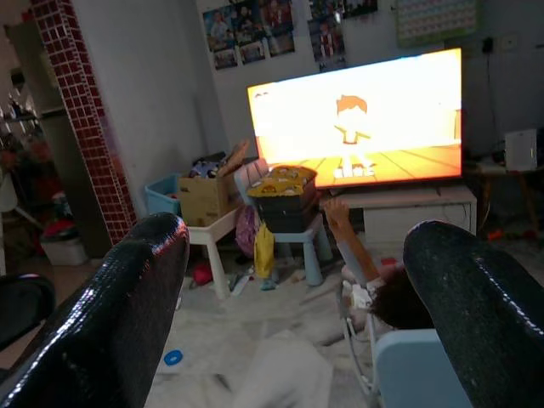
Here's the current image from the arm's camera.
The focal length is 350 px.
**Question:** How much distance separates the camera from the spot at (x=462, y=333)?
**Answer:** 73 mm

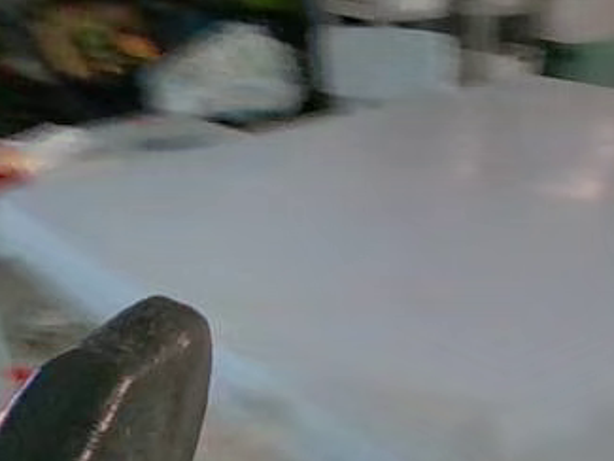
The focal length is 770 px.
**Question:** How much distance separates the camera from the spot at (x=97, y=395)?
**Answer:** 71 mm

